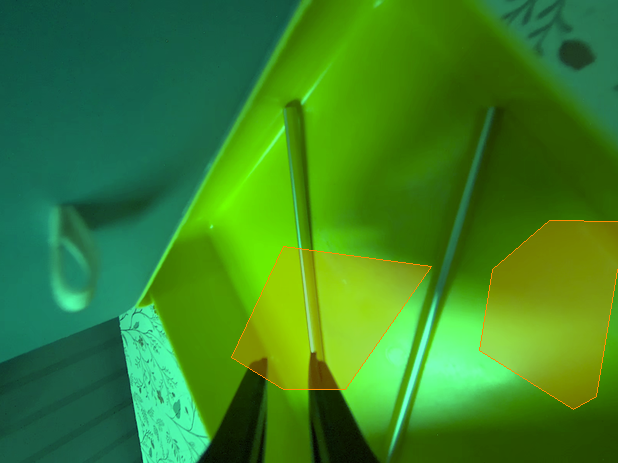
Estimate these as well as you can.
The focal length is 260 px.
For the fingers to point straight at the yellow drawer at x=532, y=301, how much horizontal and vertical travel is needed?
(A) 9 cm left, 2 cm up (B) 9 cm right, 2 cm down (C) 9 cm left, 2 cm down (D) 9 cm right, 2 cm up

D

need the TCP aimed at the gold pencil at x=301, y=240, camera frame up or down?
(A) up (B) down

A

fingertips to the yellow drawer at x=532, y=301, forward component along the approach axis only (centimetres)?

1 cm.

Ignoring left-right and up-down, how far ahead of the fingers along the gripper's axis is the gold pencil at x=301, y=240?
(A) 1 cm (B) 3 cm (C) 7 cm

C

